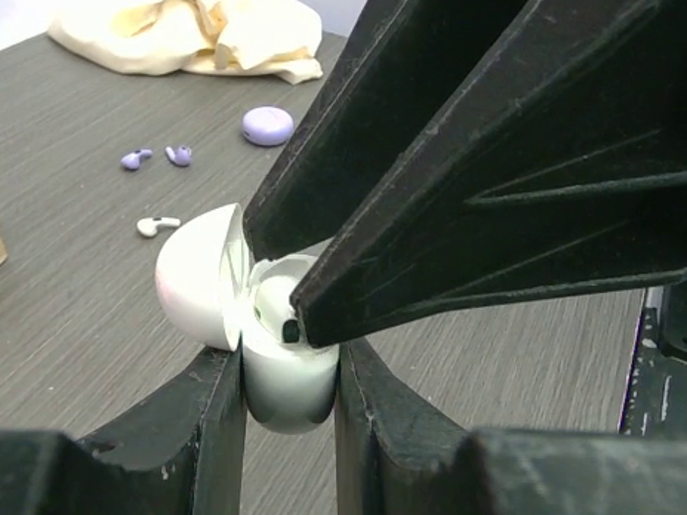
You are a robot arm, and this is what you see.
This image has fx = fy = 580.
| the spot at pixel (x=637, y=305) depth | 0.439 meters |
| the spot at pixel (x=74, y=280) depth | 0.393 meters |
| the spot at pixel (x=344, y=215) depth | 0.132 meters |
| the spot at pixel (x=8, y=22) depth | 0.669 meters |
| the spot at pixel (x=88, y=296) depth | 0.384 meters |
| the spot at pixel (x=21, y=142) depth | 0.508 meters |
